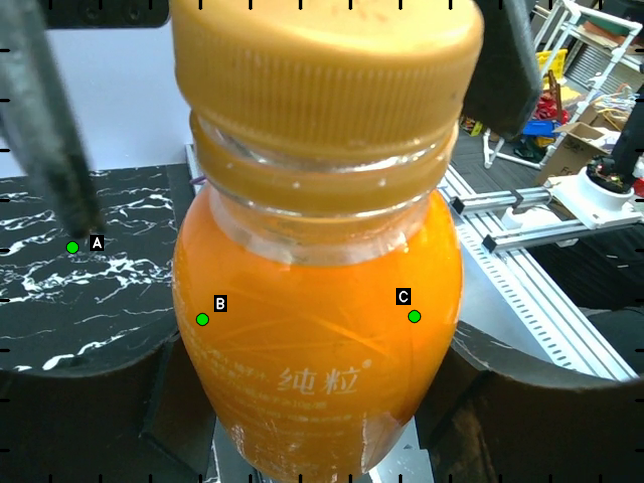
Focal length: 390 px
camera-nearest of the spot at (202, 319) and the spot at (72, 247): The spot at (202, 319).
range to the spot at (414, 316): 2.8 inches.
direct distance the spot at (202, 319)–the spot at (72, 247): 25.6 inches.
